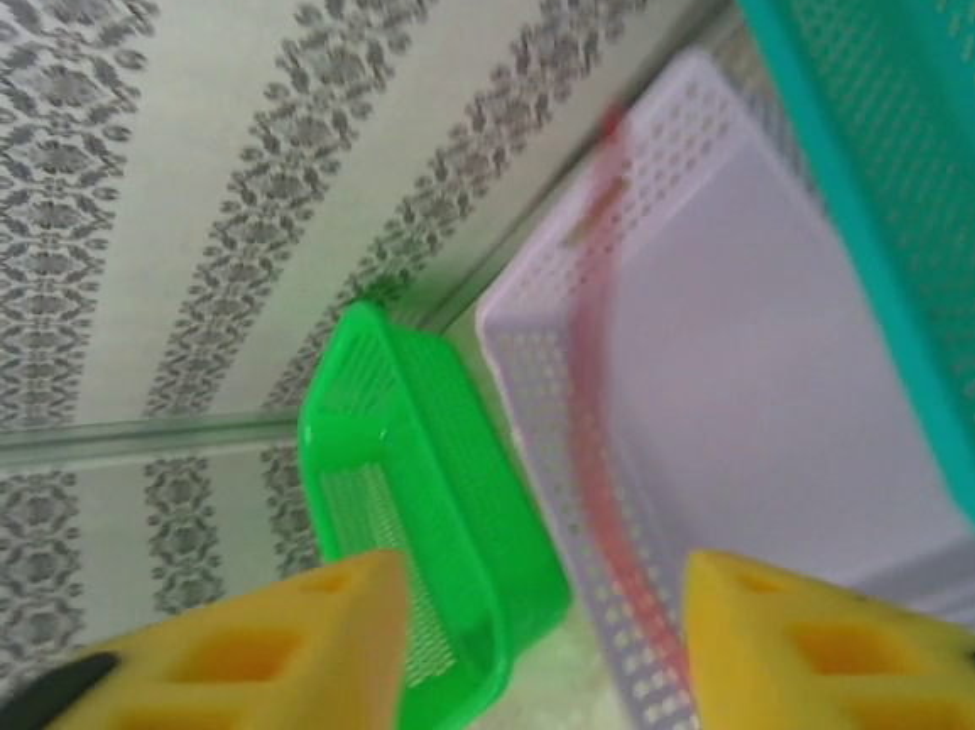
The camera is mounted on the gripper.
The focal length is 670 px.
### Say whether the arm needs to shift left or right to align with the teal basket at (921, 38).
right

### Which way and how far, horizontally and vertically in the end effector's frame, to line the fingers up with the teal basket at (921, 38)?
18.8 centimetres to the right; 6.2 centimetres up

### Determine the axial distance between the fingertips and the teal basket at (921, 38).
roughly 28.4 centimetres

